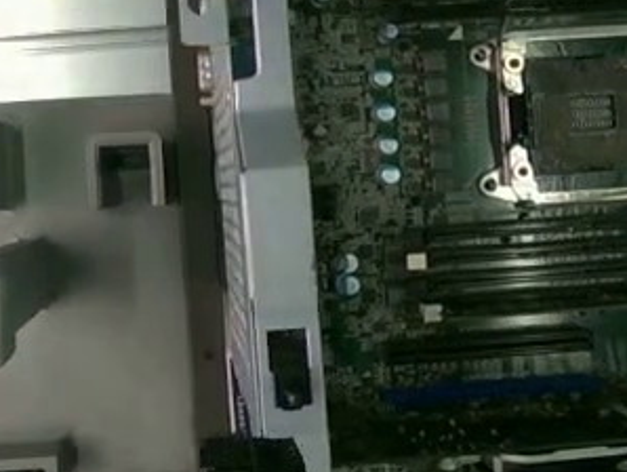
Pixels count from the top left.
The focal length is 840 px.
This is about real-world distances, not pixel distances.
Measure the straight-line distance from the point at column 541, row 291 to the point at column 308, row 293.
Roughly 19.5 cm
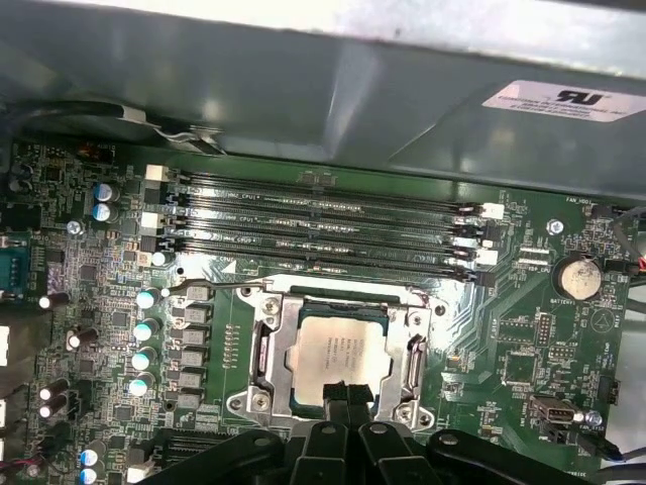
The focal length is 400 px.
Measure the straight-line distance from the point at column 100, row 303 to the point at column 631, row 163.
Roughly 22.2 cm
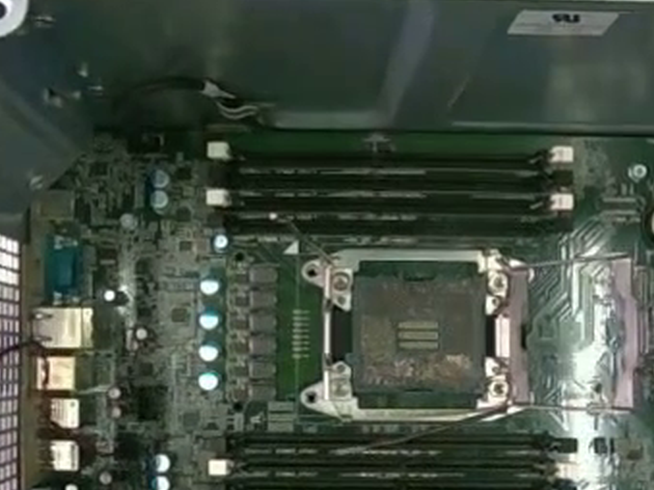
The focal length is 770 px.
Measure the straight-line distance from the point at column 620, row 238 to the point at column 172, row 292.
Roughly 20.3 cm
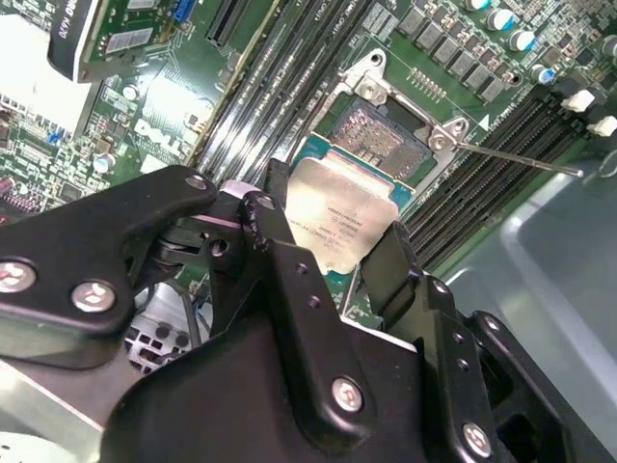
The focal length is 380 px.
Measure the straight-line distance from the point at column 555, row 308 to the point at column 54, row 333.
Roughly 19.3 cm
